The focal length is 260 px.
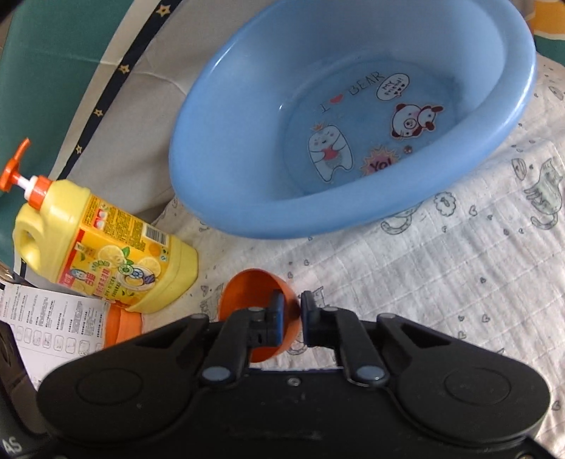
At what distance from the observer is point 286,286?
15.2cm

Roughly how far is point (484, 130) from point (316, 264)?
0.486 ft

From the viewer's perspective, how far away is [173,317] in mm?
283

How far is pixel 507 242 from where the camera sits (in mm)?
117

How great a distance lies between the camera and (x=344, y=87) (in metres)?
0.238

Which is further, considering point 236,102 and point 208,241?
point 208,241

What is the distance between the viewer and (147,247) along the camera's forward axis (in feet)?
0.809

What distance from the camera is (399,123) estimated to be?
7.56 inches

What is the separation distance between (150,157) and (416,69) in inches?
13.38

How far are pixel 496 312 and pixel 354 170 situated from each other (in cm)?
14.8

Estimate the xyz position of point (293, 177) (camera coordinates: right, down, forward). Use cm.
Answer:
(0.0, -5.1, 23.7)

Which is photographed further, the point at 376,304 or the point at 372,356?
the point at 376,304

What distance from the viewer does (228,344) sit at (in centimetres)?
6.9

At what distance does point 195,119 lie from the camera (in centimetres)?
20.8

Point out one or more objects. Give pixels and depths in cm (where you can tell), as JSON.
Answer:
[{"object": "jug", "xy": [102, 247], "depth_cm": 20.7}, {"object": "printed paper sheet", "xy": [46, 324]}, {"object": "blue basin", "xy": [353, 117], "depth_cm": 22.1}]

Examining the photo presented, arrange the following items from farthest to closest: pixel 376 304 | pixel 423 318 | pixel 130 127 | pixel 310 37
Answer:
pixel 130 127 → pixel 310 37 → pixel 376 304 → pixel 423 318

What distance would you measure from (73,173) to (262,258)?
15.10 inches

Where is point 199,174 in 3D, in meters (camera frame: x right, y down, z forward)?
(-0.064, -0.040, 0.169)
